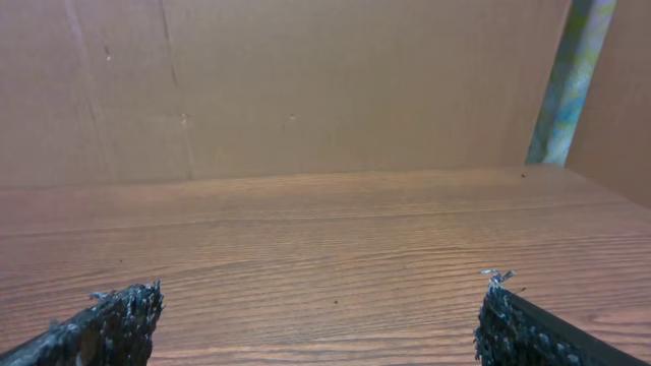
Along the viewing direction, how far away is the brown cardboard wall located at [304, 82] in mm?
Roughly 573 millimetres
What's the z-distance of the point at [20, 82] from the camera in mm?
Roughly 533 millimetres
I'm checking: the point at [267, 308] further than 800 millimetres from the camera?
No
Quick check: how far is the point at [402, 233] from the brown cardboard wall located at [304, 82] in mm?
Roughly 305 millimetres
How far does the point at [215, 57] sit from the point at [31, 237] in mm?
Roughly 374 millimetres
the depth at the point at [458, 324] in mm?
Roughly 309 millimetres
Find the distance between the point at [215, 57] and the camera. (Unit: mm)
Roughly 544 millimetres
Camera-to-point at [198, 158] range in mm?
Roughly 611 millimetres
